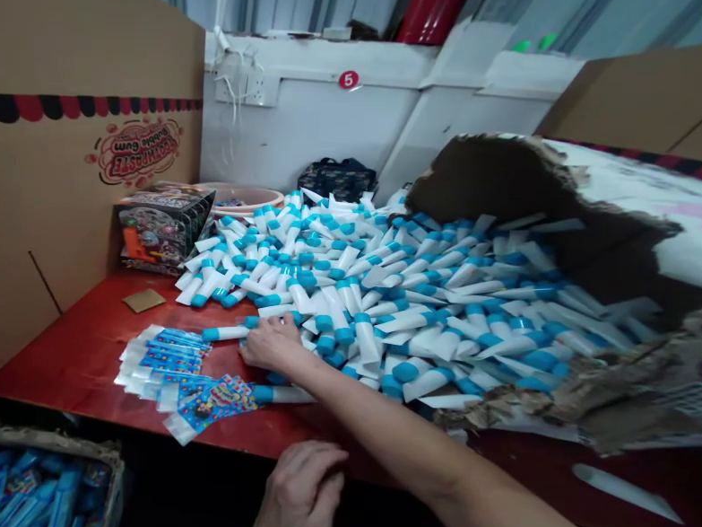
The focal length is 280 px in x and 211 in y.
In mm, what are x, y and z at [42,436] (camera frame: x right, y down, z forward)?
(-398, 315, 266)

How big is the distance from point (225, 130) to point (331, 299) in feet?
2.404

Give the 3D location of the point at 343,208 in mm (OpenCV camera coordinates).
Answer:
(-25, -198, 809)

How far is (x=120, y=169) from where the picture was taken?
16.58 inches

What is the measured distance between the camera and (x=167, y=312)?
0.459m

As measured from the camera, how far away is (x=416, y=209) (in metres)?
0.772

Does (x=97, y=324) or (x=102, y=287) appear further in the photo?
(x=102, y=287)

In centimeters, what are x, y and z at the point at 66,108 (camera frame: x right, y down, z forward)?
(-36.1, -27.8, 26.7)

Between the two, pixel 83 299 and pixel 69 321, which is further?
pixel 83 299

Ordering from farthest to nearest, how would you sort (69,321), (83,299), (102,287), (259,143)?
1. (259,143)
2. (102,287)
3. (83,299)
4. (69,321)

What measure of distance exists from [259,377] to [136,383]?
179 millimetres

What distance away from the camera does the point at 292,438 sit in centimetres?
37.4

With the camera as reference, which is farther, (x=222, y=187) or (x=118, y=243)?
(x=222, y=187)

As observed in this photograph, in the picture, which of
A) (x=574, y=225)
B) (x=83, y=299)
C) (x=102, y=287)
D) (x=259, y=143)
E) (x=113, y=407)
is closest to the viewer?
(x=113, y=407)

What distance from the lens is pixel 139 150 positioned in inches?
18.44

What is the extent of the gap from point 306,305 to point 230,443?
0.289 meters

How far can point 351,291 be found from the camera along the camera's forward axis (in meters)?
0.606

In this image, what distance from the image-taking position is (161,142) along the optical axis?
556 millimetres

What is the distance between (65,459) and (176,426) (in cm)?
23.7

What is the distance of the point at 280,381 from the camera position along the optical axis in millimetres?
413

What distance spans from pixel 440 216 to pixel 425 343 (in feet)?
1.407

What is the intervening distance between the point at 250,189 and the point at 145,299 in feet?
2.323

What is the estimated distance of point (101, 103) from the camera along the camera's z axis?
0.328 meters
